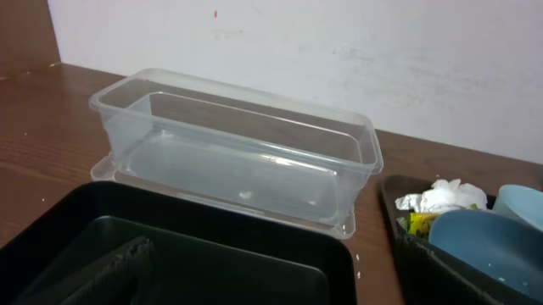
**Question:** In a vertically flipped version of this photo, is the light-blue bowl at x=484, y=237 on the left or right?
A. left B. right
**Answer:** B.

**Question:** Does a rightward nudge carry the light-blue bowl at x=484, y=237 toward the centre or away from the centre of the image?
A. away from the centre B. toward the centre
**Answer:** A.

